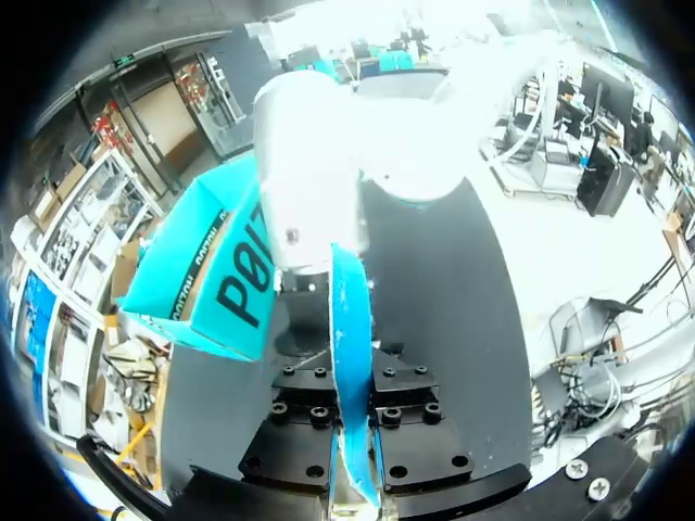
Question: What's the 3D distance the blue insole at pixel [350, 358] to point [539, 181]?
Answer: 189.7 cm.

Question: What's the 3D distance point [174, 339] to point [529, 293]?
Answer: 141.8 cm.

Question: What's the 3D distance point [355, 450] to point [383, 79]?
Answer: 191.8 cm.

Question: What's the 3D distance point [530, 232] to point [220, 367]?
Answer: 164.7 cm.

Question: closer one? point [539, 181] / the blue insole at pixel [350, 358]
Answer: The blue insole at pixel [350, 358].

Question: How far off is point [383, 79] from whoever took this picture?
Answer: 127.5 cm.

